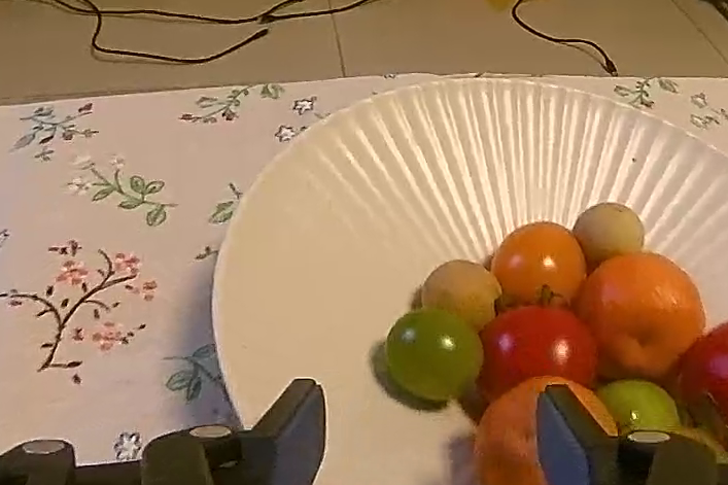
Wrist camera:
Is the green tomato at (432, 354) narrow enough to fit between gripper fingers opened all the way to 0.04 m? Return JSON. -> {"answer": true}
In comparison with the white ribbed plate at (404, 182), is the orange tomato at (535, 266) positioned left or right in the photo? Return JSON. -> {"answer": "right"}
From the orange tomato at (535, 266), which vertical direction in the image leads to the green tomato at (432, 354)? Say up or down. Return JSON. -> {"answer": "down"}
Which 3D move takes the green tomato at (432, 354) to the white ribbed plate at (404, 182), stated as camera left/right, up/down and forward/back distances? Answer in m. Positive means right and down and forward. Return JSON. -> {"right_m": -0.010, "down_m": -0.050, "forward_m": 0.057}
